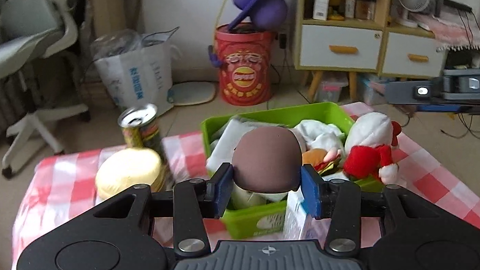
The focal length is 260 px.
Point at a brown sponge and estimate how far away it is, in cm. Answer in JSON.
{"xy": [267, 164], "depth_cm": 13.7}
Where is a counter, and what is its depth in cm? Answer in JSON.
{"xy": [450, 188], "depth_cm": 35.5}
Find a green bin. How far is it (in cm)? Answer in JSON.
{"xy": [255, 216], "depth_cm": 25.8}
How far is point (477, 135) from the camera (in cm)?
101.2
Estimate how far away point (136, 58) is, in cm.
94.7
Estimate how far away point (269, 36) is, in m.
1.105
